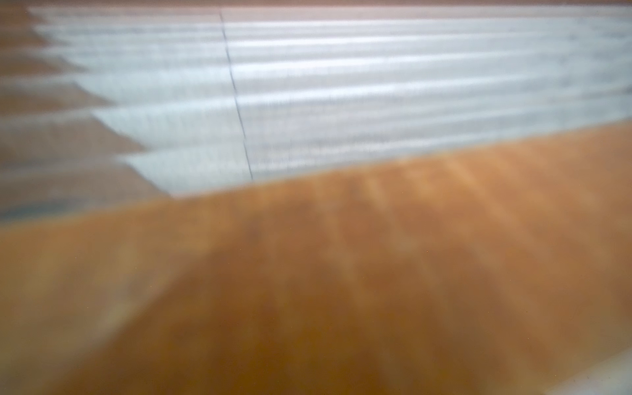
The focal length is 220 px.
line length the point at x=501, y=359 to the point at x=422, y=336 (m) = 0.02
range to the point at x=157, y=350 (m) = 0.07
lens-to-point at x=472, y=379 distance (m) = 0.06
